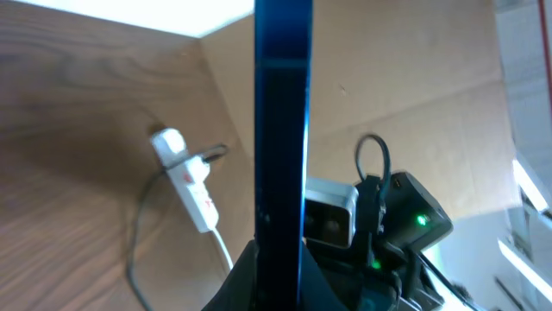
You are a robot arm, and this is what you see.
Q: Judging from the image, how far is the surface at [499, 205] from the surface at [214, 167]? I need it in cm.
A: 87.6 cm
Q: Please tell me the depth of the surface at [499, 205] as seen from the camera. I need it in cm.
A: 86.4 cm
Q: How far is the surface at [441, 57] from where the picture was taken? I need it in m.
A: 0.766 m
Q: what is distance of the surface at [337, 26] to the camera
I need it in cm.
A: 78.7 cm
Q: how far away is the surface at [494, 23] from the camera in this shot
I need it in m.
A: 0.717 m
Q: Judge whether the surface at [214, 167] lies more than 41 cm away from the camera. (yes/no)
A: yes
